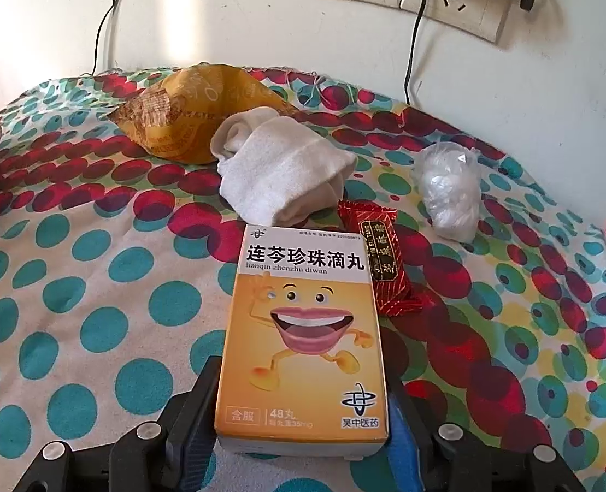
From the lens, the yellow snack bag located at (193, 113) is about 0.224 meters away.
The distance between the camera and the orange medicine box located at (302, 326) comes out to 0.108 meters.
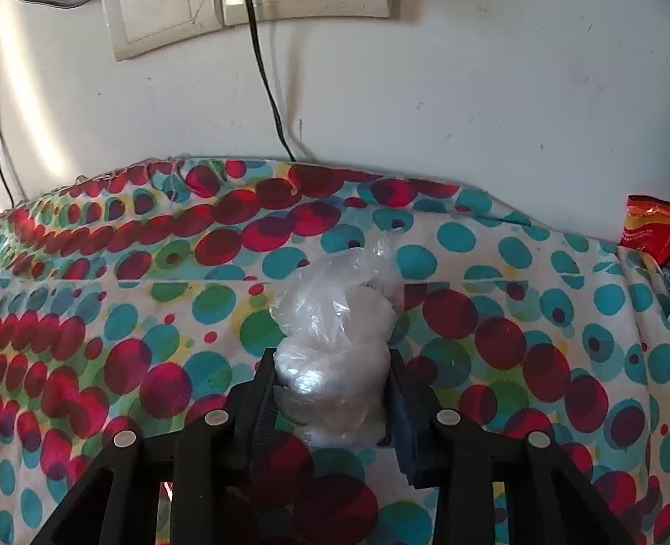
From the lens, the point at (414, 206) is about 0.190 meters away.
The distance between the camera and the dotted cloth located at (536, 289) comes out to 0.150 meters.
